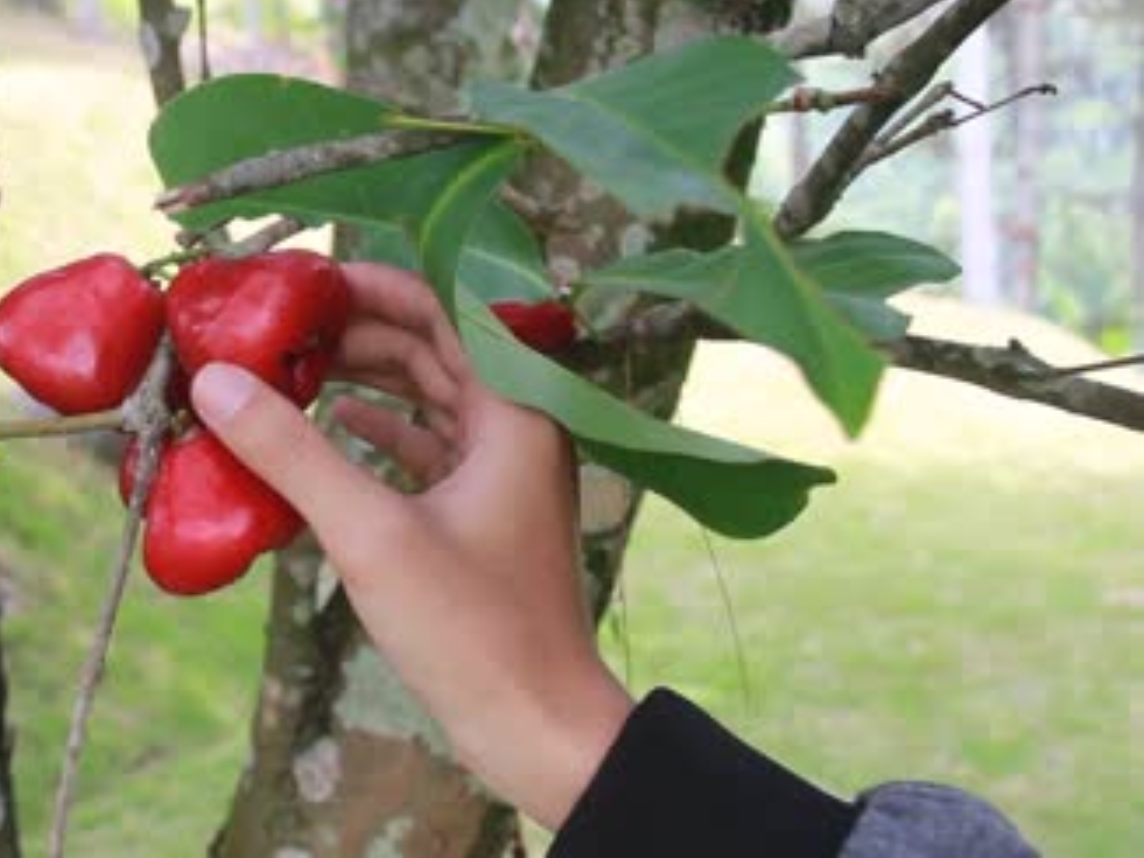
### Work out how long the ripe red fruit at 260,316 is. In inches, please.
2.0

